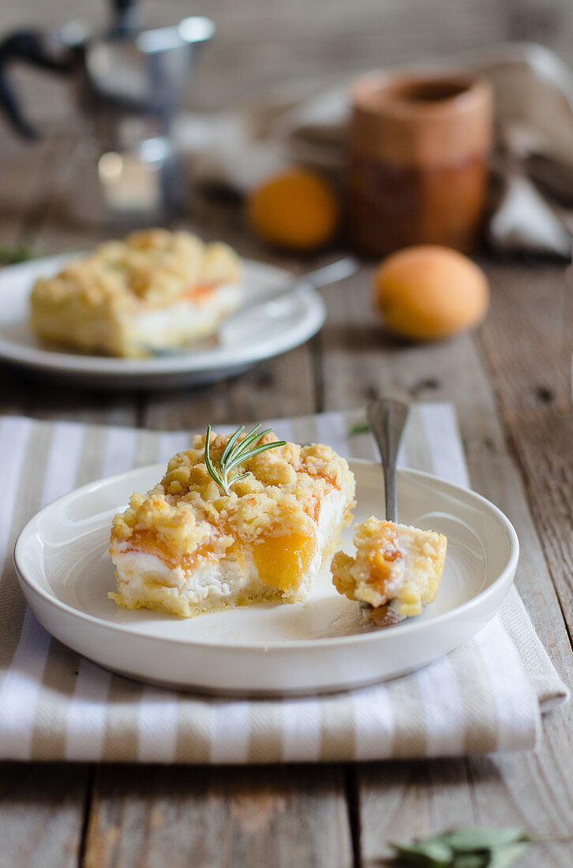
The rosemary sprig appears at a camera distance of 52.0 cm.
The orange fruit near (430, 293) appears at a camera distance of 76.1 cm.
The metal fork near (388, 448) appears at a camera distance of 57.9 cm.
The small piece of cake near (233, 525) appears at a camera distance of 50.3 cm.
